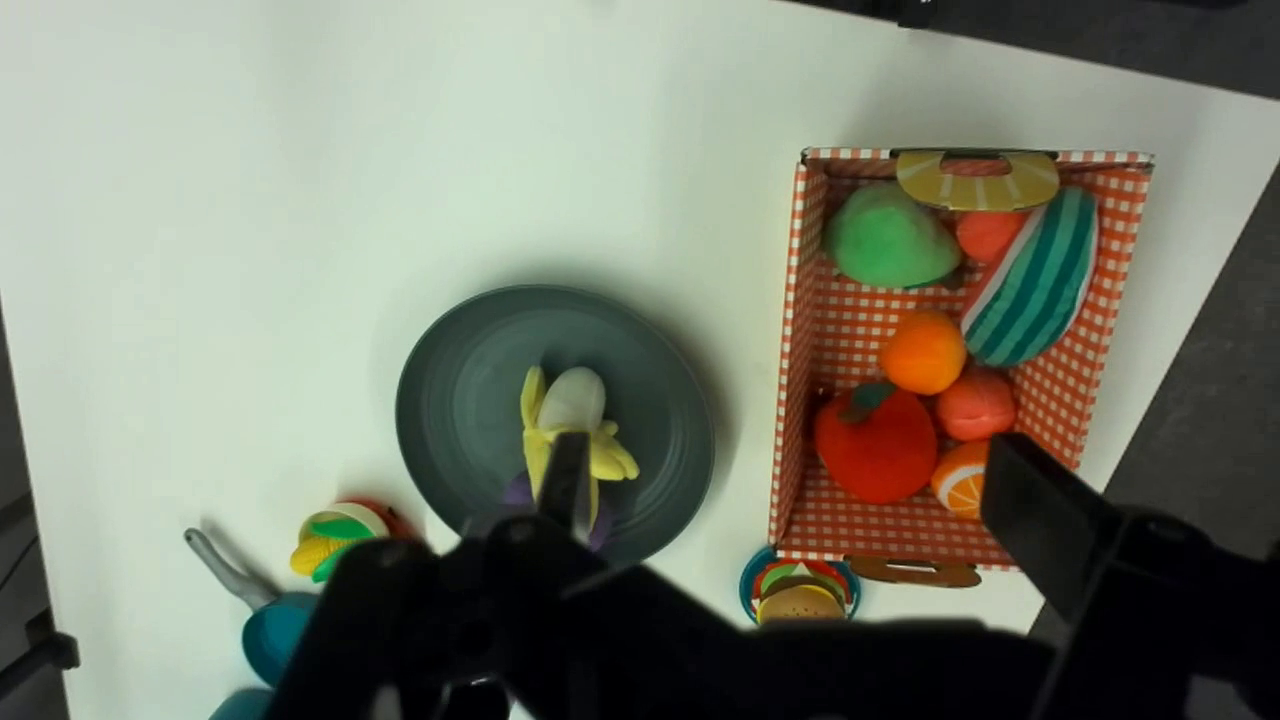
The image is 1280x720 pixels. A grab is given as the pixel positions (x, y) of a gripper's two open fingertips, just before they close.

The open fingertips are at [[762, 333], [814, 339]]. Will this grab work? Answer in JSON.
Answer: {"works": true}

